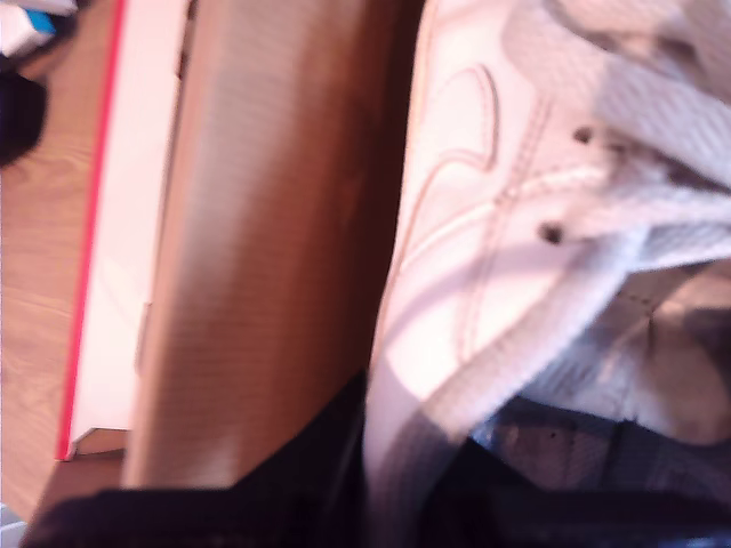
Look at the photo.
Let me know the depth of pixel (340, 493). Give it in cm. 8.6
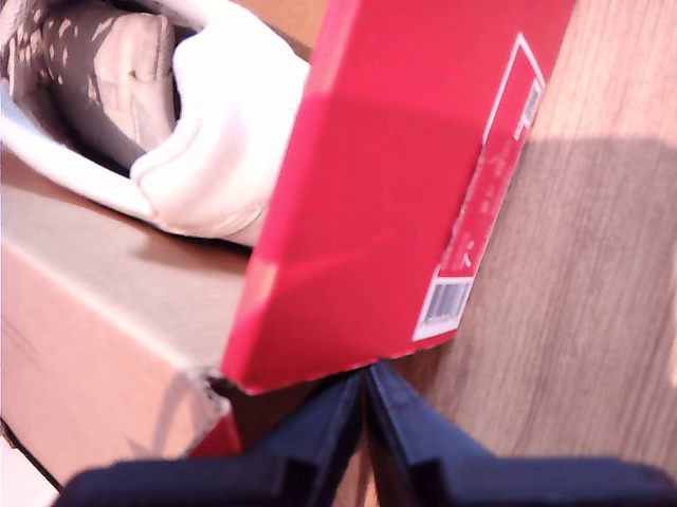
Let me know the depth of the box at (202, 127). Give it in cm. 13.3
